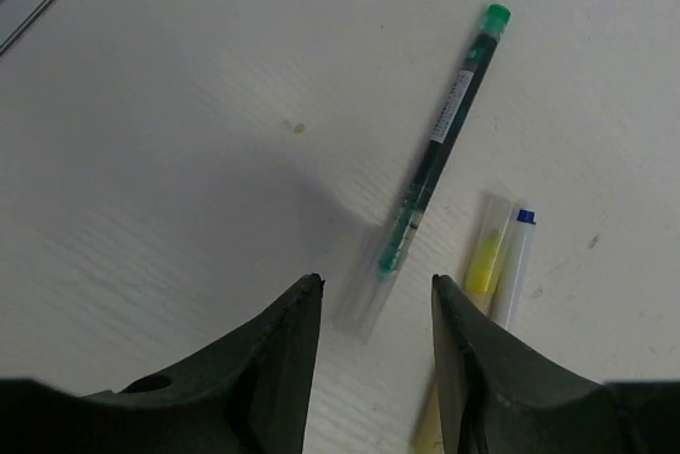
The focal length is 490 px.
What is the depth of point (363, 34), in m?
0.182
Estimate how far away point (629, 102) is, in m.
0.213
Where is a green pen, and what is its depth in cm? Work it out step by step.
Position in the image: (357, 316)
Edge pixels: (350, 329), (508, 10)
Size in the image = sqrt((508 - 350)**2 + (329 - 10)**2) = 356 px
True size ~ 14.1 cm
Depth = focal length * true size / size in the image = 490 * 14.1 / 356 = 19.4 cm
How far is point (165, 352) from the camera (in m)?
0.176
